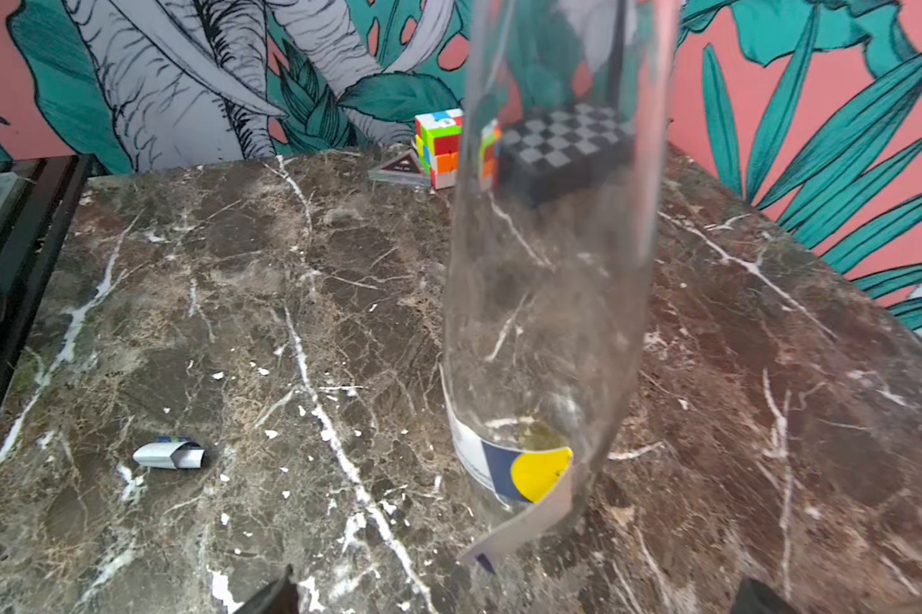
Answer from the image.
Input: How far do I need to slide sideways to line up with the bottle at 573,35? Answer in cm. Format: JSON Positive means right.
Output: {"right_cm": 1.1}
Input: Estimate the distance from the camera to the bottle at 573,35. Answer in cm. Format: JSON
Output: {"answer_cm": 7.9}
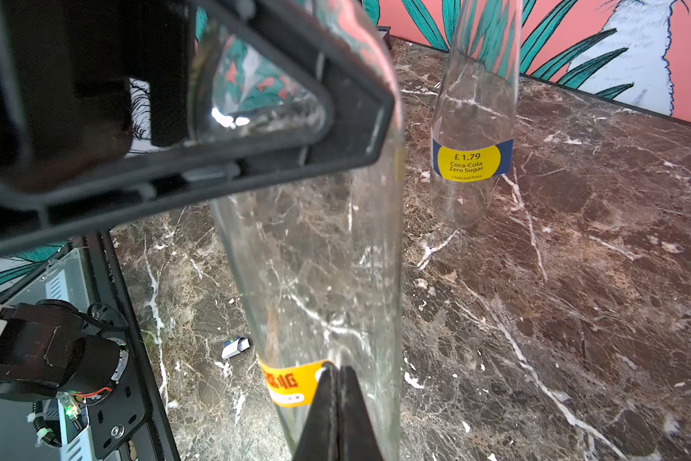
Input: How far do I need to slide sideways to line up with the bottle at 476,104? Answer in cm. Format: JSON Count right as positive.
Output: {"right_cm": 11.6}
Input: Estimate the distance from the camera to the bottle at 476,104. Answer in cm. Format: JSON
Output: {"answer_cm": 23.5}
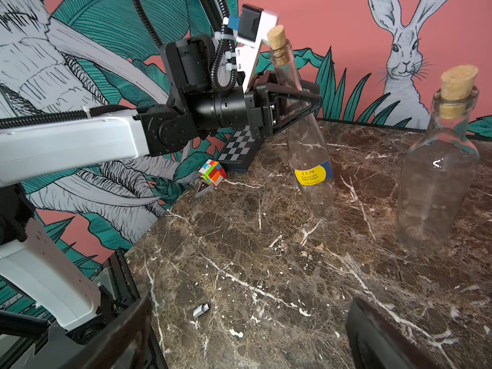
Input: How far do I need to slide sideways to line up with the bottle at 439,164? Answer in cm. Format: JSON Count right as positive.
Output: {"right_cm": 19.6}
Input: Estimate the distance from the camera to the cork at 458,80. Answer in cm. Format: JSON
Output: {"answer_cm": 17.0}
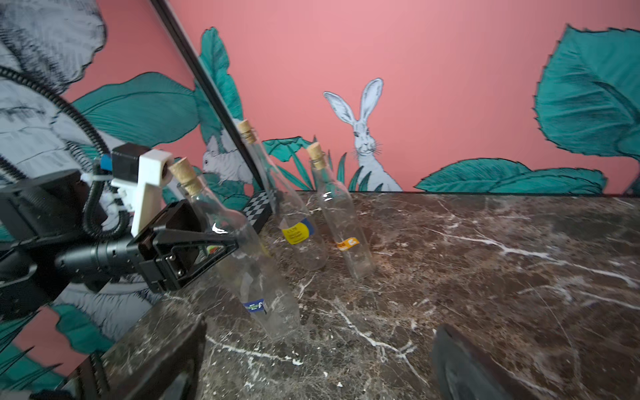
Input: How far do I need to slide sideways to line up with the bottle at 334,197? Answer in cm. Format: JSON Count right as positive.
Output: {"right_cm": 2.6}
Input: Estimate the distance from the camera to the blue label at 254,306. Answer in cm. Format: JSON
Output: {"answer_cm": 31.2}
